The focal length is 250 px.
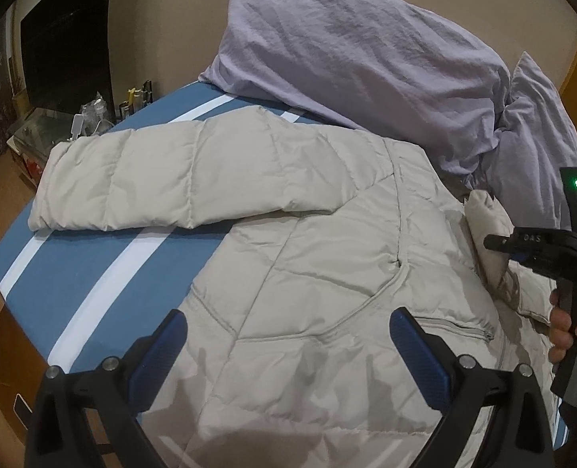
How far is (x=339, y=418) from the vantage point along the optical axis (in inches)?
4.84

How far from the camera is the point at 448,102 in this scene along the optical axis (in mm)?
323

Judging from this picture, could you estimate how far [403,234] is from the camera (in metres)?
0.249

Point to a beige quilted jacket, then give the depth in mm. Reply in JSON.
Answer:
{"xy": [331, 271], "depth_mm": 187}

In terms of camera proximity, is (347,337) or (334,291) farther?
(334,291)

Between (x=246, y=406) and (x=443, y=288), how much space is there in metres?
0.189

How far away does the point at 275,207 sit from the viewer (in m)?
0.209

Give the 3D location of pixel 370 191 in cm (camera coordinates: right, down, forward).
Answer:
(9.9, -5.2, 28.1)

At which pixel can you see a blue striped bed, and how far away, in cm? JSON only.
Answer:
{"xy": [92, 279], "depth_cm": 16.4}

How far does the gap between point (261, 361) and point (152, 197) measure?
175 millimetres

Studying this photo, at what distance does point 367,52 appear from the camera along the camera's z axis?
0.312m

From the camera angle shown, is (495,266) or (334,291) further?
(495,266)

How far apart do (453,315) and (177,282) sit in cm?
24.0

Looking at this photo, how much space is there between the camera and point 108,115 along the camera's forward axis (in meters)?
0.597

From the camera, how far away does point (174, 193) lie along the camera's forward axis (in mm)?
215

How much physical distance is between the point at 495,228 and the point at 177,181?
1.226ft

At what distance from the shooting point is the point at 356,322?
0.528 feet

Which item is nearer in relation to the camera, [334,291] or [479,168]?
[334,291]

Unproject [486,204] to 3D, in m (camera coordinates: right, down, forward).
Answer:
(0.266, -0.042, 0.248)
